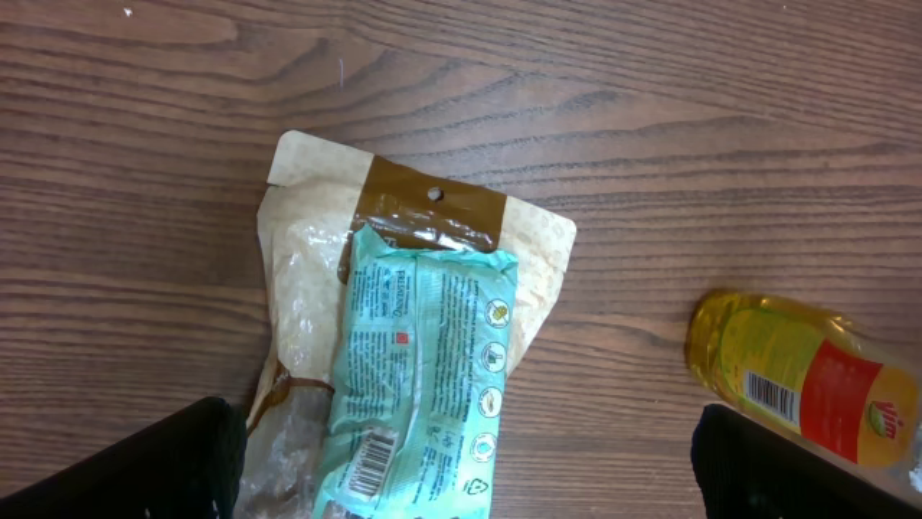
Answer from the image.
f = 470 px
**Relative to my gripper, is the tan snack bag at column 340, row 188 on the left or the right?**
Left

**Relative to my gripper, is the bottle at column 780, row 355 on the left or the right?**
Right

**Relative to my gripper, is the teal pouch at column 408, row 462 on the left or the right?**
Left

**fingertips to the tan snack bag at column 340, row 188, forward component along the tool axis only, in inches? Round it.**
Approx. 5 in

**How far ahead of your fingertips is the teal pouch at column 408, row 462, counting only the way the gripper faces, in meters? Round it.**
Approx. 0.07 m

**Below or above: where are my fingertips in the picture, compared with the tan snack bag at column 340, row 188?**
Below

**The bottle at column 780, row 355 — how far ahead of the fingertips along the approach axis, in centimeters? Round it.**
Approx. 10 cm

